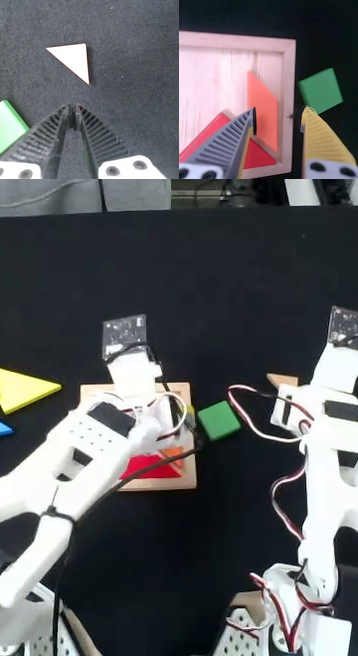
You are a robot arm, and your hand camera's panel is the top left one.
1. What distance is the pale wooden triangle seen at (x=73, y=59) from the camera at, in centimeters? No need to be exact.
16
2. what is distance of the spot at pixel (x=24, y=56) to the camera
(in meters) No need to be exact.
0.16
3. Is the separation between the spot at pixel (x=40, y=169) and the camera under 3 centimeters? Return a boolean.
false
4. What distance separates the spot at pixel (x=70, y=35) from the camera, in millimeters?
162
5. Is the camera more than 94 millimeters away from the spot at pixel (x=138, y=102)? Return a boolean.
true
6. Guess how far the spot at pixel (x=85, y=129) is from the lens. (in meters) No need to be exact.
0.10
